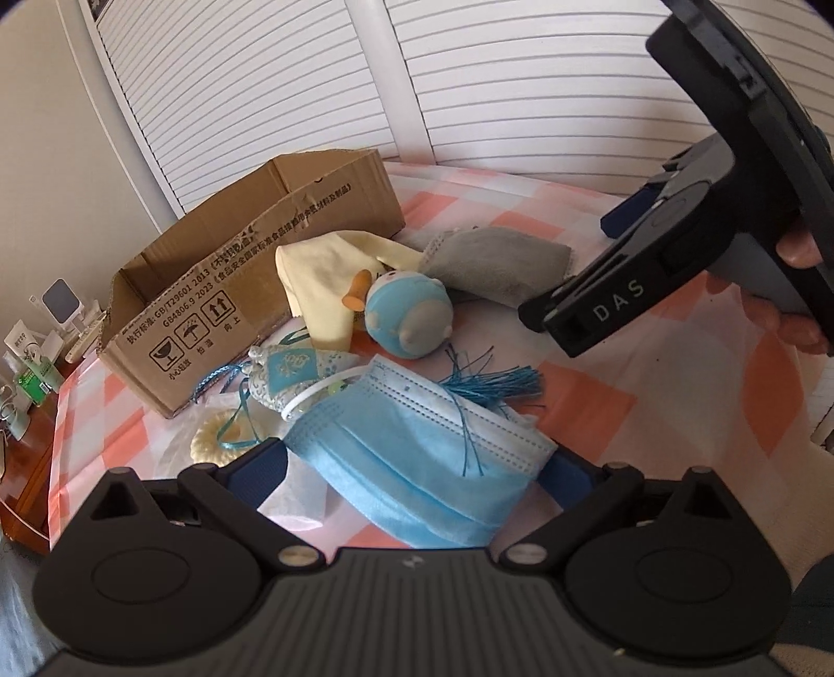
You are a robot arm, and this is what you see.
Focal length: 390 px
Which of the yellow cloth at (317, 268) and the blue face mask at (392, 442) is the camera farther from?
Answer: yellow cloth
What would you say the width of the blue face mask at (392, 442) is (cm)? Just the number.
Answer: 5.4
